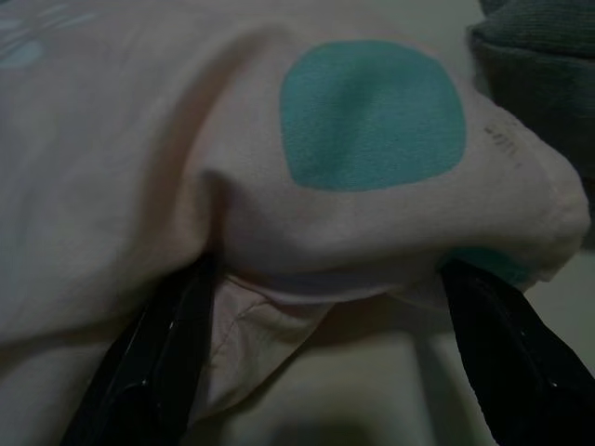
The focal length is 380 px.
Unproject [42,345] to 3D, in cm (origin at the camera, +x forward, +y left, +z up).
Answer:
(7.4, 4.9, -2.3)

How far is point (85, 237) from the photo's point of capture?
0.240 feet

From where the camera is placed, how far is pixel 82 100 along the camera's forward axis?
0.101m

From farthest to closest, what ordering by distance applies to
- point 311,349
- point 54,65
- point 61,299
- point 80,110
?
point 311,349 > point 54,65 > point 80,110 > point 61,299

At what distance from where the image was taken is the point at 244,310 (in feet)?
0.348

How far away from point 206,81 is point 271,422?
11.8cm

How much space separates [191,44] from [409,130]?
0.187 ft

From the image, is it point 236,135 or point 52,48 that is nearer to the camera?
point 236,135

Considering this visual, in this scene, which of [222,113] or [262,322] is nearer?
[222,113]

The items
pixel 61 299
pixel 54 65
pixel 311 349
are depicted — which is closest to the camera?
pixel 61 299

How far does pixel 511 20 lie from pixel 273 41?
0.071 metres

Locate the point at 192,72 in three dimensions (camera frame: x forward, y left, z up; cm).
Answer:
(8.4, 2.3, 3.4)

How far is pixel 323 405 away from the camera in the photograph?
13.9 cm

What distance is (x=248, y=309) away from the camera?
0.106 meters

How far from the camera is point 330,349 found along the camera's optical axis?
0.151 m

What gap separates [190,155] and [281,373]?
99 millimetres

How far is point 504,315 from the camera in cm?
8.0

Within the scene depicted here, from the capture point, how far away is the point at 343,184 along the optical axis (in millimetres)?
84

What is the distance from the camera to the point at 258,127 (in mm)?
83

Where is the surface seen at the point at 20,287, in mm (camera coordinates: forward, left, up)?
(72, 52, -12)

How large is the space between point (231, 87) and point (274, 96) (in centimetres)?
1.1

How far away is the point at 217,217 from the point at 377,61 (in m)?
0.054
